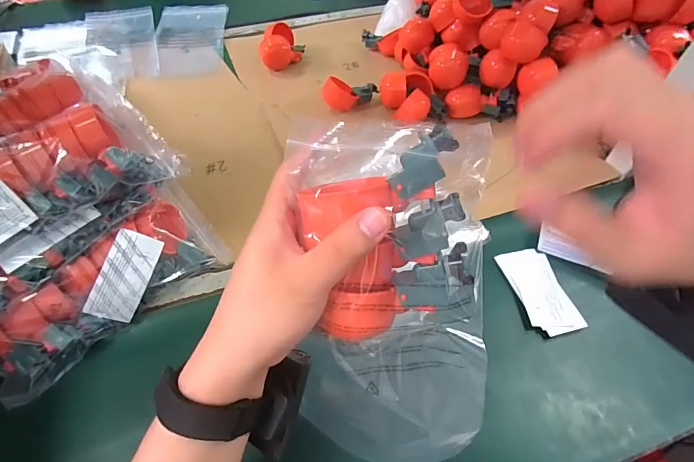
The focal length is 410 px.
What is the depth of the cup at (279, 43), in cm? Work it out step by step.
Opposite edges: (269, 25), (296, 63)
Actual span ≈ 9.6 cm
Span in pixels = √((296 − 269)² + (63 − 25)²) = 47 px
Depth = focal length × actual span / span in pixels = 410 × 9.6 / 47 = 83.7 cm
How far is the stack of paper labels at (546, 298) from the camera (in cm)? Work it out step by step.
Opposite edges: (513, 251), (564, 334)
Actual span ≈ 11.9 cm
Span in pixels = √((564 − 513)² + (334 − 251)²) = 97 px
Depth = focal length × actual span / span in pixels = 410 × 11.9 / 97 = 50.3 cm
